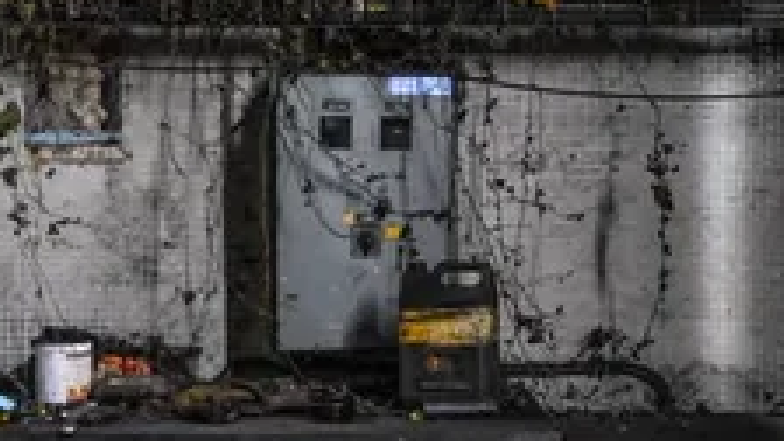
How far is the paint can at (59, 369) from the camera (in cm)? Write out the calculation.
Edge pixels: (62, 328), (62, 409)
Physical size ≈ 17.2 cm
Size in pixels = 409 - 328 = 81 px
Focal length ≈ 1430 px
Distance = focal length × physical size / size in pixels = 1430 × 17.2 / 81 = 303.7 cm
